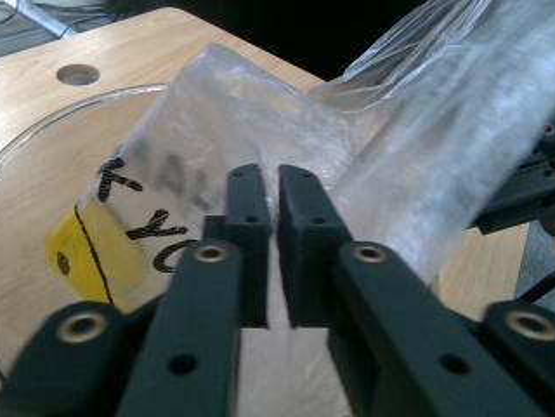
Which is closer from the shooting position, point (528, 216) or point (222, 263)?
point (222, 263)

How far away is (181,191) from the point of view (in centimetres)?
13.4

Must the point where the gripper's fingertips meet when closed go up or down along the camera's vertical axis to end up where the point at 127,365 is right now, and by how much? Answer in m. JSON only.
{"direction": "down", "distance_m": 0.029}

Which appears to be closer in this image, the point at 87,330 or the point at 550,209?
the point at 87,330

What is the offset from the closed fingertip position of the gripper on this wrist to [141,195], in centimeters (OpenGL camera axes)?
(-4.6, 0.0, -2.7)

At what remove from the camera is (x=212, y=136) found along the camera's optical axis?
0.137 metres

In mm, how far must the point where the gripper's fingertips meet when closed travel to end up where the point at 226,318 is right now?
55

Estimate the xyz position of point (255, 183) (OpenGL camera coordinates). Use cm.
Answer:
(-0.6, 0.7, -10.0)

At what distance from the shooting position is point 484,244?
395 mm

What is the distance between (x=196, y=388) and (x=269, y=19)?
144.9 cm

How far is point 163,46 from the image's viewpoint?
1.703 ft

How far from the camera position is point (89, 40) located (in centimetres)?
48.8

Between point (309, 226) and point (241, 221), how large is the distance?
15mm

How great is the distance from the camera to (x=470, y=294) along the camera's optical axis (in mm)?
346

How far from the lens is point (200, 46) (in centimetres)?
53.9

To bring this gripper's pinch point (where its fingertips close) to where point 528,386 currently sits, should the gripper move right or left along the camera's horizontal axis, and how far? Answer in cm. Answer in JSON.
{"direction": "right", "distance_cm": 3.7}

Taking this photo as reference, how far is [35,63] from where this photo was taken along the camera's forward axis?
430mm

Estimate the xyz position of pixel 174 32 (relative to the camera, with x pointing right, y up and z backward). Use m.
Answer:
(-0.156, 0.265, -0.553)

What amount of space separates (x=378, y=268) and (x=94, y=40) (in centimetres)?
55.3

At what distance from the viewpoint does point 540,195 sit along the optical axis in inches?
5.44

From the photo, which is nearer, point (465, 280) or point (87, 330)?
point (87, 330)

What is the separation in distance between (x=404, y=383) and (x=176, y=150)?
0.112 meters

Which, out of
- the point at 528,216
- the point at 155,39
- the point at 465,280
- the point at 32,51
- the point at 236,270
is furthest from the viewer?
the point at 155,39

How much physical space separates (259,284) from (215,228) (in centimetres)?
1.8

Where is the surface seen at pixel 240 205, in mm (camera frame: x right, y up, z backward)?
(-9, 1, -89)

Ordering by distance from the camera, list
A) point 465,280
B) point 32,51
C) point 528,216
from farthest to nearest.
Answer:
point 32,51, point 465,280, point 528,216

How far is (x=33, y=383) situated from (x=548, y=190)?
0.157m
